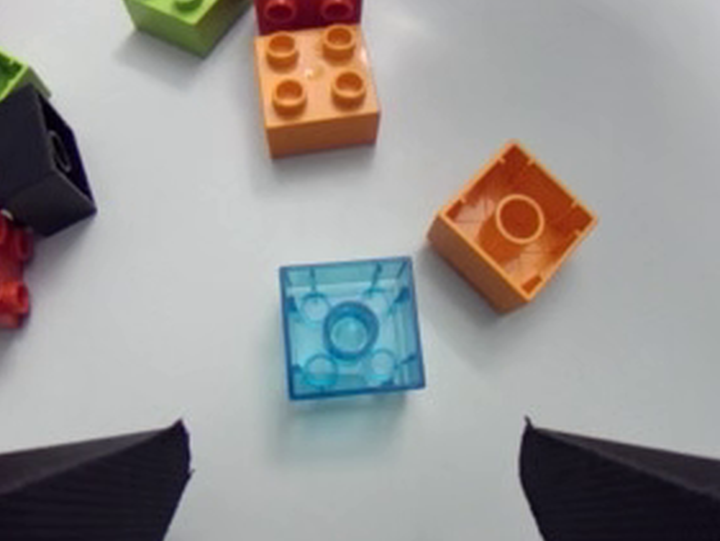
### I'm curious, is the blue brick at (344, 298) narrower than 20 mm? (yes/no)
no

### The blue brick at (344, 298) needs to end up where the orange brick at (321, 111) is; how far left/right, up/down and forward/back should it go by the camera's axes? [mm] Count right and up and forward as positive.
[-6, 49, 10]

